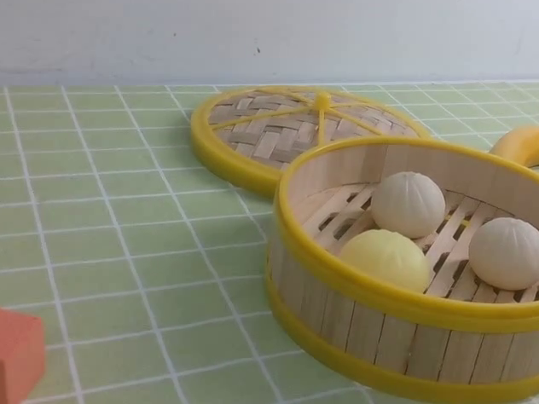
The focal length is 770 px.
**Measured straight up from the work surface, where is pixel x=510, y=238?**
6.1 centimeters

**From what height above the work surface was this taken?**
28.7 centimeters

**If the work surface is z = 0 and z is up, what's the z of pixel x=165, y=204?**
0.0 centimeters

